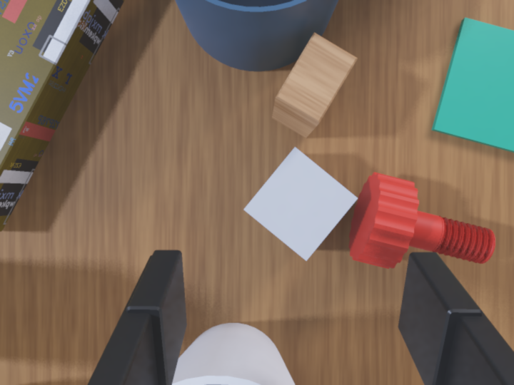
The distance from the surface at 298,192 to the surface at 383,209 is 4.2 centimetres.
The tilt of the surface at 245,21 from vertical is 0°.
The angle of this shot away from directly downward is 0°.
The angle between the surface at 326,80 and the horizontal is 0°.
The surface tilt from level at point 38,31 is 0°.
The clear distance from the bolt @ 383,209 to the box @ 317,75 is 4.0 centimetres.
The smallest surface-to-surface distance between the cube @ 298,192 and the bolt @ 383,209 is 0.9 centimetres.
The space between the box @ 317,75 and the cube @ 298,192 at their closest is 1.3 centimetres.
